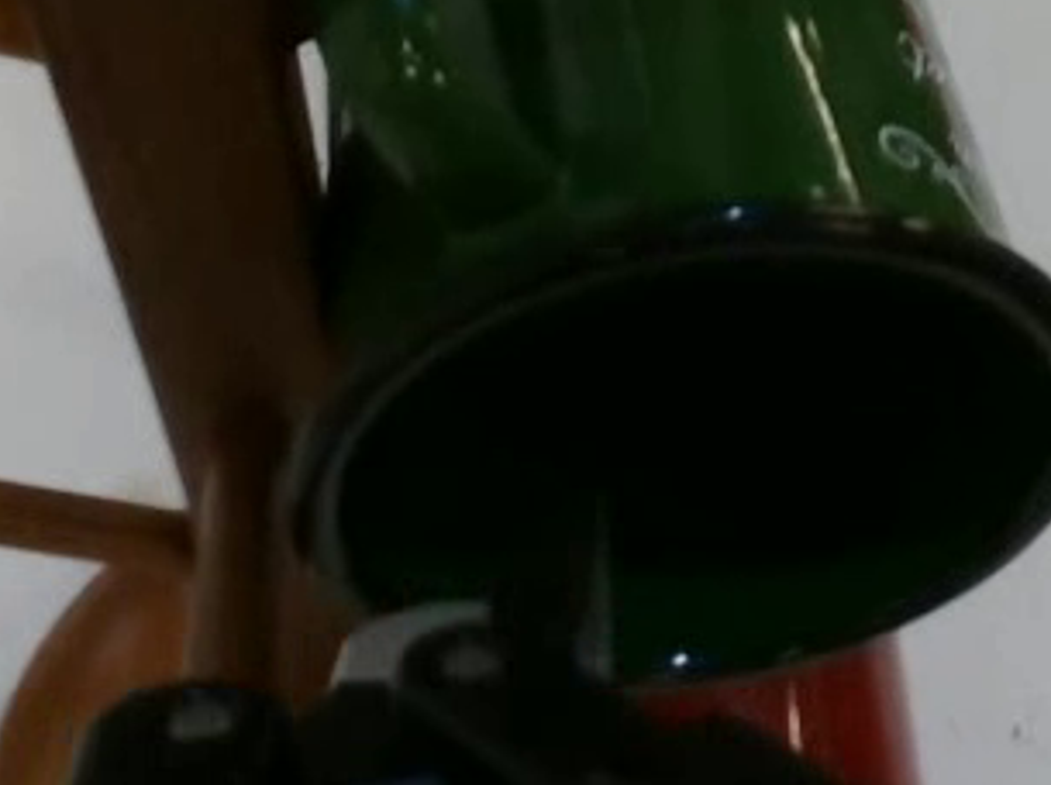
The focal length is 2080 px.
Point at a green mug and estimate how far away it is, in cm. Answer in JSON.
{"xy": [652, 259], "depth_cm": 20.1}
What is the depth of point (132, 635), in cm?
44.1
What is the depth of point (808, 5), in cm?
22.4
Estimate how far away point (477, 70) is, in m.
0.212
